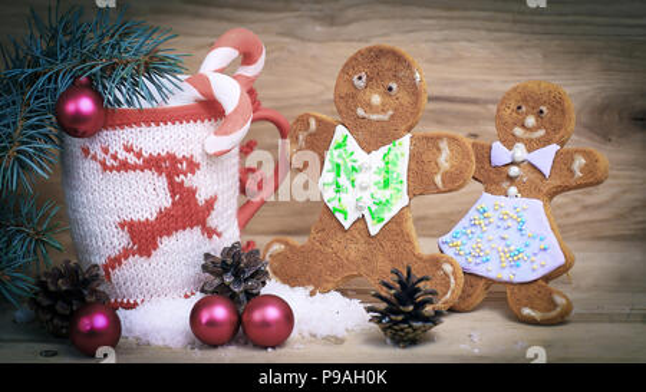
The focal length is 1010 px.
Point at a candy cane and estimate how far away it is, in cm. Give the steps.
Pixel: (226, 86)
Opposite edges: (213, 154), (237, 29)
Span in the image = √((237 - 213)² + (154 - 29)²) = 127 px
True span ≈ 6.3 cm
Distance = focal length × true span / span in the image = 1010 × 6.3 / 127 = 50.1 cm
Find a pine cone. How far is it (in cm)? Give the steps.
Pixel: (65, 295)
Opposite edges: (38, 319), (98, 266)
Span in the image = √((98 - 38)² + (319 - 266)²) = 80 px
True span ≈ 3.8 cm
Distance = focal length × true span / span in the image = 1010 × 3.8 / 80 = 48.0 cm
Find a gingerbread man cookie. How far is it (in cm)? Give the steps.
Pixel: (373, 180)
Opposite edges: (359, 274), (394, 48)
Span in the image = √((394 - 359)² + (274 - 48)²) = 229 px
True span ≈ 11.8 cm
Distance = focal length × true span / span in the image = 1010 × 11.8 / 229 = 52.0 cm
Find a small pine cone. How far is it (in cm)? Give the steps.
Pixel: (234, 274)
Opposite edges: (203, 272), (267, 276)
Span in the image = √((267 - 203)² + (276 - 272)²) = 64 px
True span ≈ 3.2 cm
Distance = focal length × true span / span in the image = 1010 × 3.2 / 64 = 50.5 cm
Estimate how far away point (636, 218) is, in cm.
64.1
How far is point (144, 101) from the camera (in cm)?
49.4
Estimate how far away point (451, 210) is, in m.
0.648
